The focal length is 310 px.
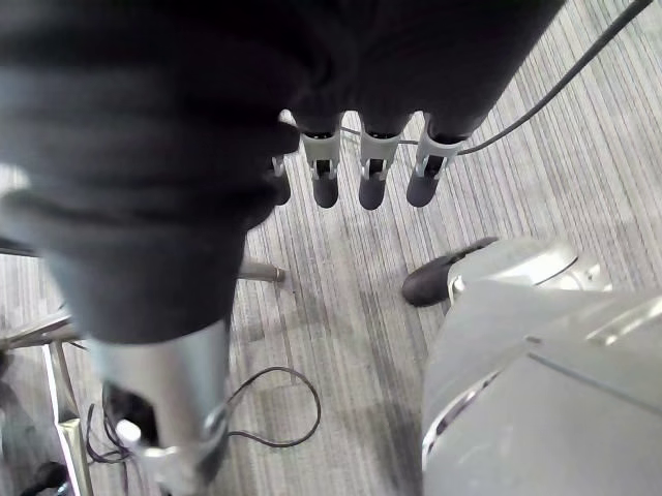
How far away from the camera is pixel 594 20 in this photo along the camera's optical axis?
0.505 metres

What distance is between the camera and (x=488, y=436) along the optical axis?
14.6cm

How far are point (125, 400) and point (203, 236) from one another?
2.68 inches

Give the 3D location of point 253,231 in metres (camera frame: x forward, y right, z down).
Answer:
(0.645, -0.142, -0.059)

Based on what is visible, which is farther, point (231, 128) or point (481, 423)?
point (481, 423)

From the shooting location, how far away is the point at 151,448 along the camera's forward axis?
11.3 centimetres

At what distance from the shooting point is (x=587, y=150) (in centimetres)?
49.6

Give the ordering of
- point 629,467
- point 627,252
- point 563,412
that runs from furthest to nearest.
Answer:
1. point 627,252
2. point 563,412
3. point 629,467

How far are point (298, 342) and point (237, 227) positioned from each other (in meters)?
0.563

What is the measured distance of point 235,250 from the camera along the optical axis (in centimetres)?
7.6

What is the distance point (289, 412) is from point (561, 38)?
82.2 centimetres

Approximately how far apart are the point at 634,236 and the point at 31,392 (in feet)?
4.565

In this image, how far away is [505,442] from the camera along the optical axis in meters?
0.137

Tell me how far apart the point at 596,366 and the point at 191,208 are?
17.2 centimetres

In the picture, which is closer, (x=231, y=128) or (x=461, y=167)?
(x=231, y=128)

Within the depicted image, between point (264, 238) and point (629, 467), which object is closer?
point (629, 467)

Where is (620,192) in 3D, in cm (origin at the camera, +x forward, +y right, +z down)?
(47.9, 46.3, -10.6)

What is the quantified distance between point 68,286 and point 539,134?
65.0 centimetres

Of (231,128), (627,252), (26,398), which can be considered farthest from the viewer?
(26,398)

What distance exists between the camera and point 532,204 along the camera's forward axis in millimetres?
515

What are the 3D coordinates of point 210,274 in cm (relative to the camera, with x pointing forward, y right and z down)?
(7.7, -2.8, 0.3)

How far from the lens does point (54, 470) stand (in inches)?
31.01

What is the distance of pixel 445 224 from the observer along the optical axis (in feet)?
1.814
